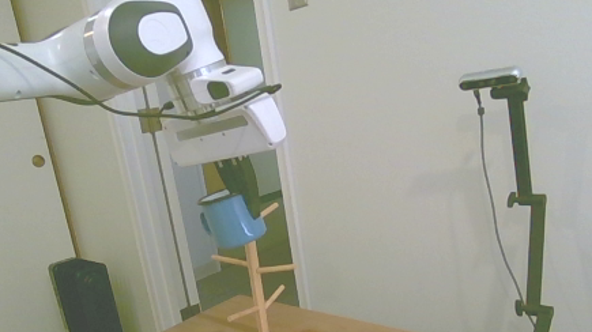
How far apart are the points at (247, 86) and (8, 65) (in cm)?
26.6
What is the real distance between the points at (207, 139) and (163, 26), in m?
0.17
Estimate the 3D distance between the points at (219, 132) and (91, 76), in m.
0.17
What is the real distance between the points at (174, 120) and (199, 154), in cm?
5.8
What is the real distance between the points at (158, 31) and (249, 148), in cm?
18.2
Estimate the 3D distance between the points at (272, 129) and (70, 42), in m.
0.26
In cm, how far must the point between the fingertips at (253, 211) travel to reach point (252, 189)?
3.7
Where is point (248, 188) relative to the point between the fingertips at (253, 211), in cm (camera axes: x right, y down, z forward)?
-0.4, -3.2, -3.0
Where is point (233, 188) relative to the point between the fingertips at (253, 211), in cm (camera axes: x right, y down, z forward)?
-2.7, -3.3, -1.8
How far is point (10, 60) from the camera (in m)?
0.60
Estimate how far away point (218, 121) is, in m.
0.73
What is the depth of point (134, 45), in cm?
59.7
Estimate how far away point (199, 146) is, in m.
0.77
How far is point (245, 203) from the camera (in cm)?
78.9
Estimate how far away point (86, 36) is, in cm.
61.1
